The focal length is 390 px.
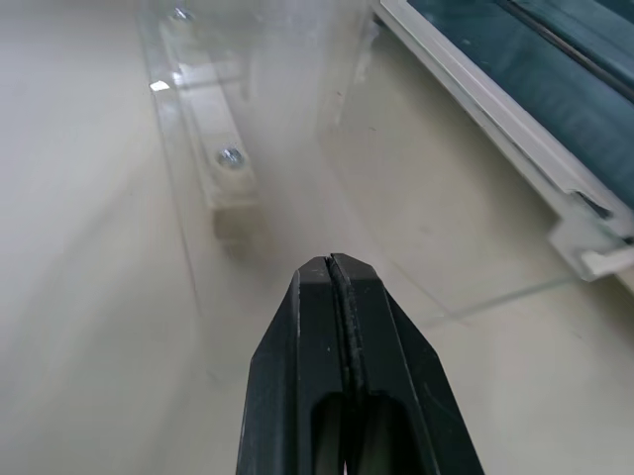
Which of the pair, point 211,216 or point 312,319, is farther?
point 211,216

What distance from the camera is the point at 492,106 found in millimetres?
195

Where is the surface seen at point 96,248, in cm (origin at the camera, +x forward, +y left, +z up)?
(15.4, 8.5, -0.5)

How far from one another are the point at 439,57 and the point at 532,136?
0.074 meters

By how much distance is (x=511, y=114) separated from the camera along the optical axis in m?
0.188

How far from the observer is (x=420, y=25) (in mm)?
232

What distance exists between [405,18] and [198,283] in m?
0.204

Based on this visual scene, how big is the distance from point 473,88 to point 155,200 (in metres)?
0.168

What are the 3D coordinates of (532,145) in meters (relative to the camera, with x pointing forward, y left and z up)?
(0.178, -0.102, 0.042)

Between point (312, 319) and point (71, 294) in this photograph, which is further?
point (71, 294)

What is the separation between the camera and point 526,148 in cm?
18.0

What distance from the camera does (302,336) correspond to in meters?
0.064

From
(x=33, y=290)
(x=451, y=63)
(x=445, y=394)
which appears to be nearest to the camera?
(x=445, y=394)

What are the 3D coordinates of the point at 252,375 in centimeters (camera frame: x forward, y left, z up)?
(6.4, 1.0, -2.3)

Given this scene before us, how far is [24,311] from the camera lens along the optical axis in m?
0.135

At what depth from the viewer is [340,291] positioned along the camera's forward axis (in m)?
0.074

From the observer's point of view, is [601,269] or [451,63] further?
[451,63]

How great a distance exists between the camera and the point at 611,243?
0.504ft

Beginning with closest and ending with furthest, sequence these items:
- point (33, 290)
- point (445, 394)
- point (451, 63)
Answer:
point (445, 394)
point (33, 290)
point (451, 63)

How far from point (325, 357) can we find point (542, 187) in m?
0.159

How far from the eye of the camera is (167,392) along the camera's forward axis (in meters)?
0.122

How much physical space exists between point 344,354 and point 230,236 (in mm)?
108
